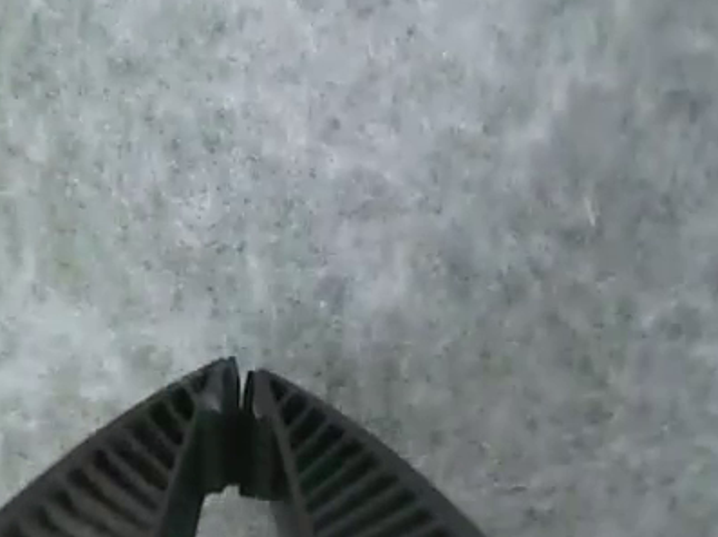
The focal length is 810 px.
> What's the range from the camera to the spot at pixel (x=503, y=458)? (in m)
0.142
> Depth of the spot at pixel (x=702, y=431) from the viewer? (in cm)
14.5
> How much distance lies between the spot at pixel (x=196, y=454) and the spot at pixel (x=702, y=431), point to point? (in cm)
8.7
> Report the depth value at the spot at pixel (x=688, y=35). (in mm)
155
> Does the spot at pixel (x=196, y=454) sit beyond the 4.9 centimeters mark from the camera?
yes
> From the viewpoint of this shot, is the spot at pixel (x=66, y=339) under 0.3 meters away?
yes
